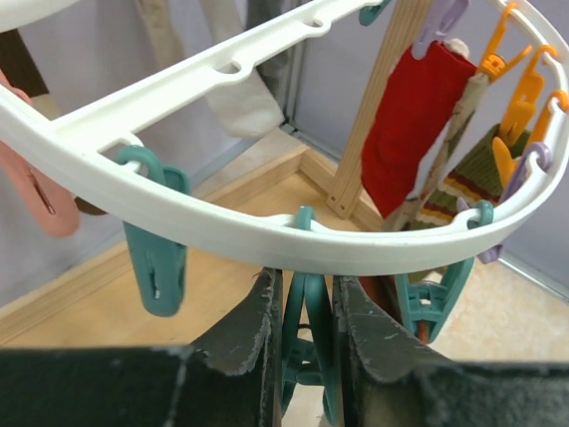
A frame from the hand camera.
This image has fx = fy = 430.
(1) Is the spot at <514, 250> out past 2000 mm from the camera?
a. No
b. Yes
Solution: a.
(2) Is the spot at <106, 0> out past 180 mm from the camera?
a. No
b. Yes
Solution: b.
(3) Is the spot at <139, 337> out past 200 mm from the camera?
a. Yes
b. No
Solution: a.
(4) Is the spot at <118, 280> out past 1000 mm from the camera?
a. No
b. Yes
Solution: a.
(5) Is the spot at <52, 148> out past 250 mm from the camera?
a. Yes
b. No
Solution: b.
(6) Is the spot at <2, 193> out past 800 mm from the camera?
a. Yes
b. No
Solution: b.
